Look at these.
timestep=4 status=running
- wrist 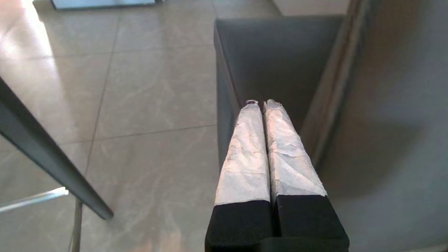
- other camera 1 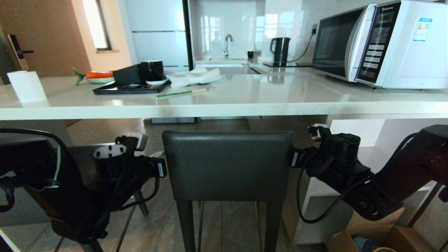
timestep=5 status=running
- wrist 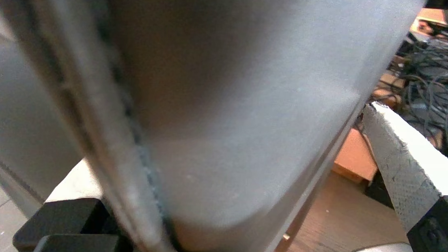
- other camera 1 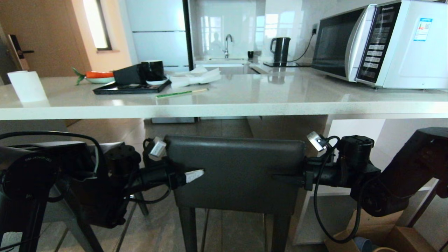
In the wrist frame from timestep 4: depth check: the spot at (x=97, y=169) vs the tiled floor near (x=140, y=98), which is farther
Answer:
Of the spot at (x=97, y=169) and the tiled floor near (x=140, y=98), the one farther from the camera is the tiled floor near (x=140, y=98).
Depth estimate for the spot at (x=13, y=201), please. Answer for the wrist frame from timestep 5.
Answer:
The spot at (x=13, y=201) is at a depth of 2.5 ft.
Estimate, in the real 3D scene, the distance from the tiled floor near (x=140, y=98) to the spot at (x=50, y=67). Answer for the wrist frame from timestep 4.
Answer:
The Euclidean distance from the tiled floor near (x=140, y=98) to the spot at (x=50, y=67) measures 1.7 ft.
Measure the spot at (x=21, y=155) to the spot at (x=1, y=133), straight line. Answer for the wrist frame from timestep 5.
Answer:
The vector from the spot at (x=21, y=155) to the spot at (x=1, y=133) has a length of 0.5 ft.
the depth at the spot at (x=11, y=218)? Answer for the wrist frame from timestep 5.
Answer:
The distance between the camera and the spot at (x=11, y=218) comes out to 2.4 ft.
